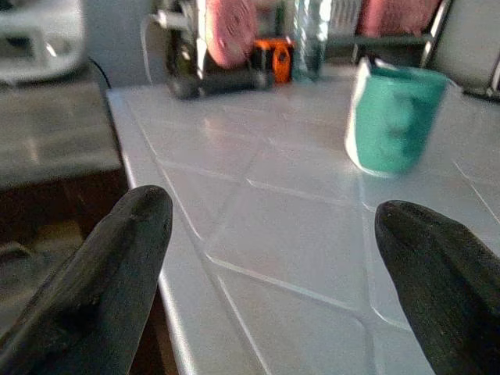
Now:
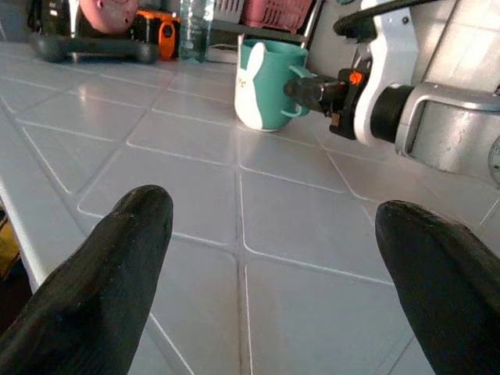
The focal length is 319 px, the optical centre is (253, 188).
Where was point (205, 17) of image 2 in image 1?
[319, 36]
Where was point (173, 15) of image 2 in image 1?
[288, 41]
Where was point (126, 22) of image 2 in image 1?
[245, 54]
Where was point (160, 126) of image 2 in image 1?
[278, 160]
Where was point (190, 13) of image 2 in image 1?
[303, 36]
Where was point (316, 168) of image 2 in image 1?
[456, 204]
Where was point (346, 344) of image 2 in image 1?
out of view
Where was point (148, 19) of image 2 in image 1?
[264, 49]
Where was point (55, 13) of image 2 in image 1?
[186, 55]
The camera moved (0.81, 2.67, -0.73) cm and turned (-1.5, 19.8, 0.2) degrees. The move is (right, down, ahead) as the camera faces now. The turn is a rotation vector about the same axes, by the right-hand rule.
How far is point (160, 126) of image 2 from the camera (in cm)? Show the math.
In image 1: (278, 160)
Lens distortion: small
With the camera's turn undone = (278, 160) rotated by (1.5, -19.8, -0.2) degrees = (165, 150)
Disparity in y = 150 - 126 = 24 px
Pixels from centre = 150 - 188 = -38 px
Depth = (focal length * move down - pixels from centre * move ahead) / disparity = (319 * 2.67 - (-38) * (-0.73)) / 24 = (851.73 - 27.74) / 24 = 823.99 / 24 = 34.3 cm
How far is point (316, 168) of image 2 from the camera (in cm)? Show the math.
In image 1: (456, 204)
Lens distortion: small
With the camera's turn undone = (456, 204) rotated by (1.5, -19.8, -0.2) degrees = (325, 194)
Disparity in y = 194 - 168 = 26 px
Pixels from centre = 194 - 188 = 6 px
Depth = (focal length * move down - pixels from centre * move ahead) / disparity = (319 * 2.67 - 6 * (-0.73)) / 26 = (851.73 - (-4.38)) / 26 = 856.11 / 26 = 32.9 cm
